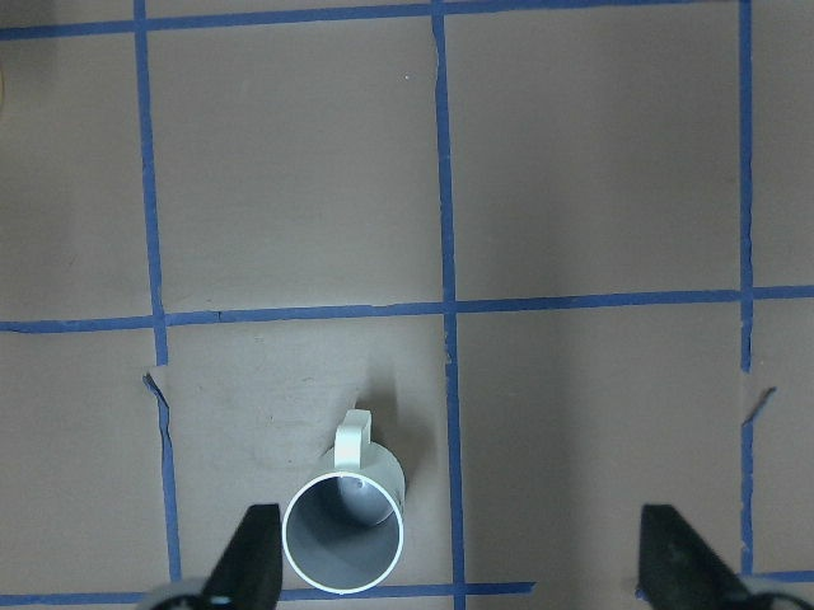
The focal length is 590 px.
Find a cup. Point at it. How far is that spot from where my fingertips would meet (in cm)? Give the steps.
Where the fingertips would meet: pixel (456, 518), depth ≈ 16.0 cm
Cup: pixel (344, 521), depth ≈ 48.1 cm
Forward = object depth - fingertip depth = 48.1 - 16.0 = 32.1 cm
Right of the fingertips ≈ -6.6 cm
Down from the fingertips ≈ 11.7 cm
Total distance = √(forward² + right² + down²) = √(32.1² + (-6.6)² + 11.7²) = 34.8 cm
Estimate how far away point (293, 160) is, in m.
0.477
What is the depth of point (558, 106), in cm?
47.1
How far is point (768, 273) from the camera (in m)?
0.476
